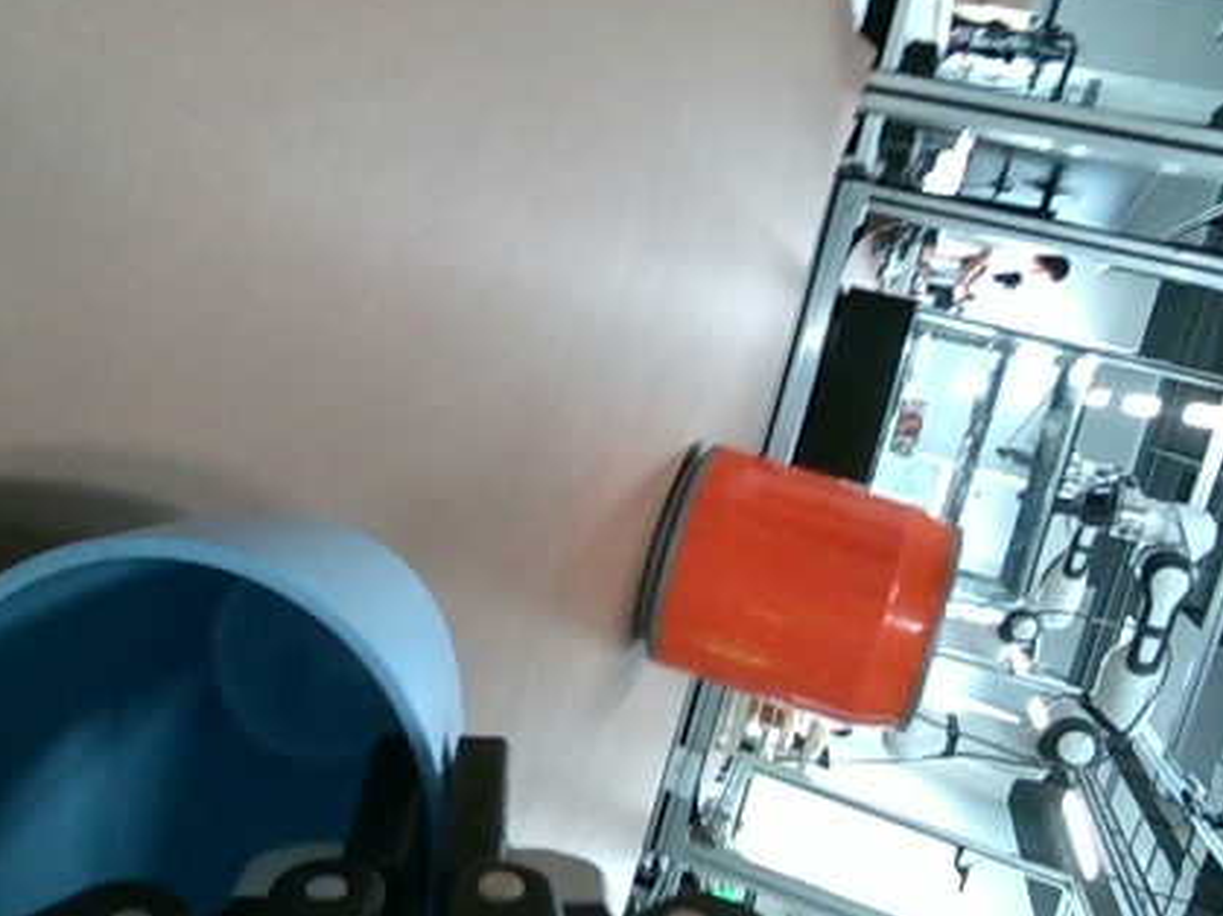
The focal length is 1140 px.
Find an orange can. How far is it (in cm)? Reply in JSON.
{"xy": [798, 587], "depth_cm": 81.2}
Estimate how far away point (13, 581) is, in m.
0.142
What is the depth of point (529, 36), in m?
0.355
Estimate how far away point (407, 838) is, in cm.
13.3
